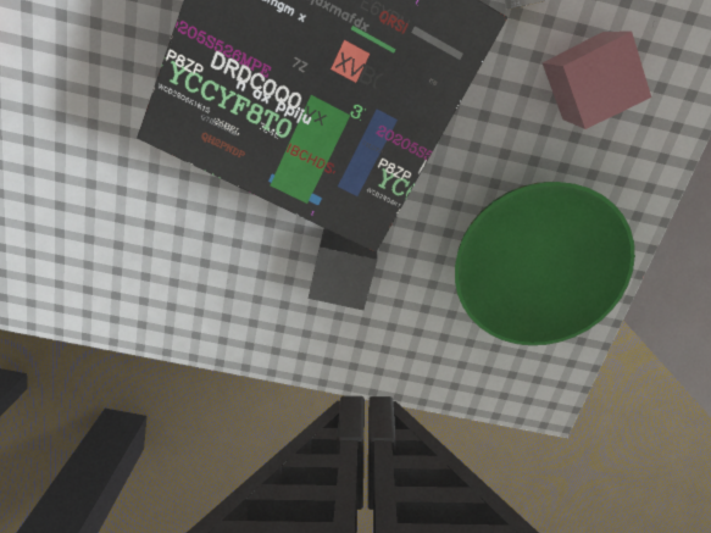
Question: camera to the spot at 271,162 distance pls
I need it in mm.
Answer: Its depth is about 308mm.

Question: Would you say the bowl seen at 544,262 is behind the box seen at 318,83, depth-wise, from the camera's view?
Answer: yes

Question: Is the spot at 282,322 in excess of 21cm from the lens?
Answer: yes

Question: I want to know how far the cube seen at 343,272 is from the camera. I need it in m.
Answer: I'd estimate 0.394m.

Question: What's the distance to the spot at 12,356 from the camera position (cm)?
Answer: Somewhere near 157.8cm.

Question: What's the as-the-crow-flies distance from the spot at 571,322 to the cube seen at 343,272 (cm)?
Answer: The distance is about 18.7cm.

